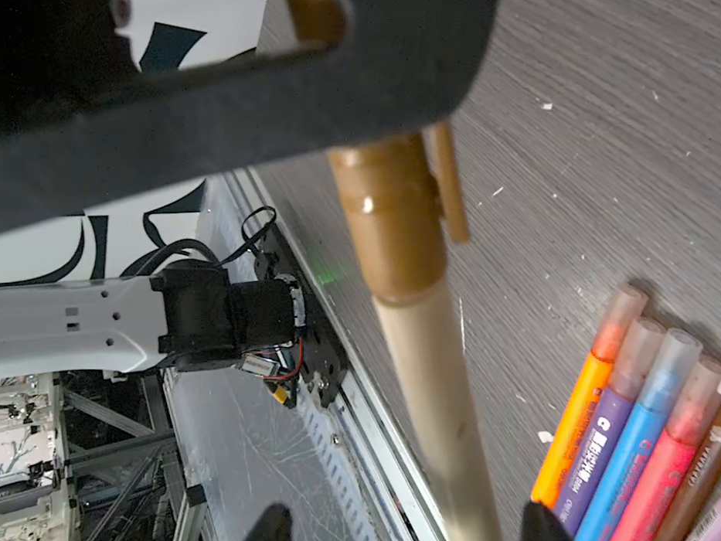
**What's the camera depth reading for pixel (717, 355)?**
about 0.217 m

**Tell me how far into the scene pixel (562, 531) sits, measured from the camera.**
about 0.082 m

**If I'm looking through this camera, how far away is pixel (480, 455)?**
about 0.092 m

**How far would I have to move to get from pixel (322, 294) to pixel (562, 531) in a straight line?**
about 0.440 m

